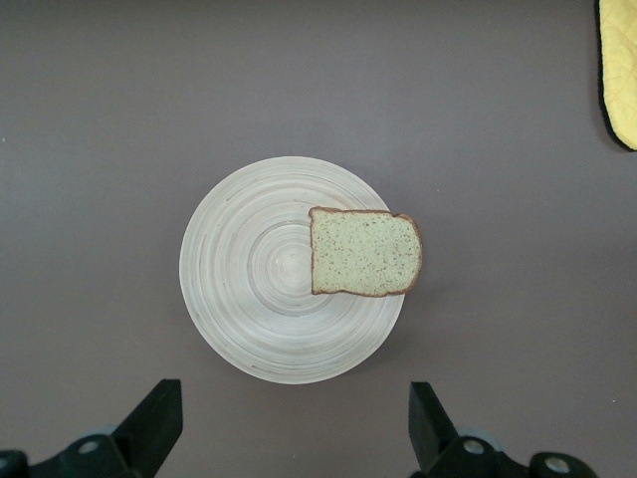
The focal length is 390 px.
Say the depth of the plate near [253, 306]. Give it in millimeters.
533 millimeters, roughly.
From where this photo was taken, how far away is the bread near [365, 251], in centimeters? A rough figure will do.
Depth: 48 centimeters.
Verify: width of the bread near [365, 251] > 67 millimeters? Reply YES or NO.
YES
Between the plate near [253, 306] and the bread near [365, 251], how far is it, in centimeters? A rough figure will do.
Close to 18 centimeters.
